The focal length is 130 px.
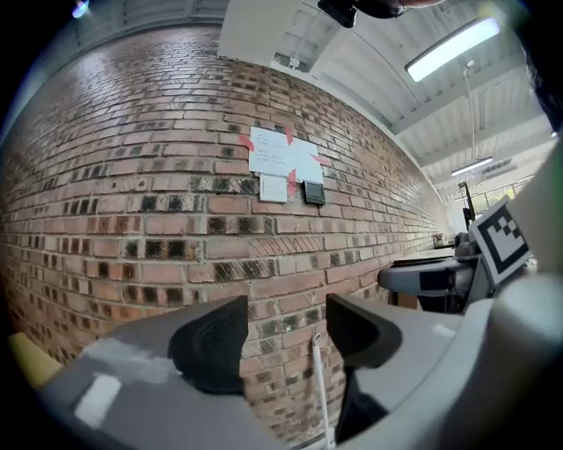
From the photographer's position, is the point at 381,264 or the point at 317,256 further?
the point at 381,264

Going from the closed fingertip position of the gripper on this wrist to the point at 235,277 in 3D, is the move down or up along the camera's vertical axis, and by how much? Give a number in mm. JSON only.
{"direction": "down", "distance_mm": 73}

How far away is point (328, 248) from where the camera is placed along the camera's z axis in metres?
0.46

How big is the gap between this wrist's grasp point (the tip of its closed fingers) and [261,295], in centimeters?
27.7

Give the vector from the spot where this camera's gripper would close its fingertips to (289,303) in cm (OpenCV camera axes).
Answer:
(0.4, 17.1, 25.9)

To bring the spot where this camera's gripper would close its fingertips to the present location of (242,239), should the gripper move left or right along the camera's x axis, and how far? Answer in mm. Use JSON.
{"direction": "left", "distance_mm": 127}

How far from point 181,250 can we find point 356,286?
0.62m

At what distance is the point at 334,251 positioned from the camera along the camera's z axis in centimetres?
47.1

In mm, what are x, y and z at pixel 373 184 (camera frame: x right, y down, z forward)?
(527, -272, 696)

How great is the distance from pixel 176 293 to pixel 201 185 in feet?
0.97

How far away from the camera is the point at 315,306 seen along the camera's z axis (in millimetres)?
400

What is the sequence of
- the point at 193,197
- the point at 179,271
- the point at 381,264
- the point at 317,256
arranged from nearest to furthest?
the point at 179,271, the point at 193,197, the point at 317,256, the point at 381,264

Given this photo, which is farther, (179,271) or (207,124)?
(207,124)

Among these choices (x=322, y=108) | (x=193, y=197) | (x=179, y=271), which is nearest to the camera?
(x=179, y=271)

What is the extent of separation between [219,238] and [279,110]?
0.64 m

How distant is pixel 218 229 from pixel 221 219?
3.0 cm

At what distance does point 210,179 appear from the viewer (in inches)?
13.48

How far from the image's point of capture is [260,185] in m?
0.40

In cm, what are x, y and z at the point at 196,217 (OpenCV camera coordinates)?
(-23.6, -3.0, 31.2)

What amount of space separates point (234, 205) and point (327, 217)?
1.090 feet

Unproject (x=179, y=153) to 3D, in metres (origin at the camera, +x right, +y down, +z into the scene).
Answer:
(-0.327, -0.234, 0.313)

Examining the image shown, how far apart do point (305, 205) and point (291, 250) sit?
0.544 feet

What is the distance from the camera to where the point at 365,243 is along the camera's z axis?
1.825 feet

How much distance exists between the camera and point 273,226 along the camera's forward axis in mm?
396

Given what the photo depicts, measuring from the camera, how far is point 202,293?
0.932 ft

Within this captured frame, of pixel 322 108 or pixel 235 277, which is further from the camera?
pixel 322 108

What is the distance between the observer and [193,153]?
0.33 metres
